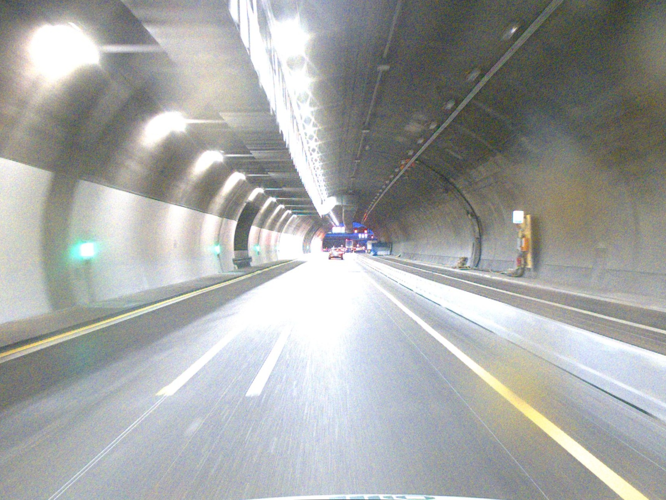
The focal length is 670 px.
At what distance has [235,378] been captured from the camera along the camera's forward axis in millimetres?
7827

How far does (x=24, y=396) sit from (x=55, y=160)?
8.99 m

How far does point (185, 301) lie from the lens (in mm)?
18769

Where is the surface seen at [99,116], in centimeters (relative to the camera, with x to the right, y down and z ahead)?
(-543, -296, 1571)

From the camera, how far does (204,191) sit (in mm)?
30145

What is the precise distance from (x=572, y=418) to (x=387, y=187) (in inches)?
2540

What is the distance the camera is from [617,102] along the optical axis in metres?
19.6

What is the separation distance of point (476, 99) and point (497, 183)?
1045 cm

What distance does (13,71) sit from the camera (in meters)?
11.4

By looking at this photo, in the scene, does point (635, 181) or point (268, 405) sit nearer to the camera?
point (268, 405)

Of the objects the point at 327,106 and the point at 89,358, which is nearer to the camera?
the point at 89,358

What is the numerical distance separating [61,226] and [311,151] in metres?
28.8

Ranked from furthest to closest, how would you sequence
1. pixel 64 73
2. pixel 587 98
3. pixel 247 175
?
pixel 247 175 → pixel 587 98 → pixel 64 73

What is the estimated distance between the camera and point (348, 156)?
5132 cm

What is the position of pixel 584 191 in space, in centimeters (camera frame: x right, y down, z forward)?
(1002, -221, 2657)

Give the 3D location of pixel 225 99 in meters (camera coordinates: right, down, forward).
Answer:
(-2.78, -3.69, 17.39)

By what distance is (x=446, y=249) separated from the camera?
2422 inches

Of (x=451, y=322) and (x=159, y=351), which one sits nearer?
(x=159, y=351)

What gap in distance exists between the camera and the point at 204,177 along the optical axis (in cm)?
2854

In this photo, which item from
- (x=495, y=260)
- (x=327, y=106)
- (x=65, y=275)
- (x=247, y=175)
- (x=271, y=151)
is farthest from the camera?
(x=495, y=260)

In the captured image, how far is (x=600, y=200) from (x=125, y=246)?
17276 mm

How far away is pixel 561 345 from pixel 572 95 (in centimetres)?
1497

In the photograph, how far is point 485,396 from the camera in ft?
22.9
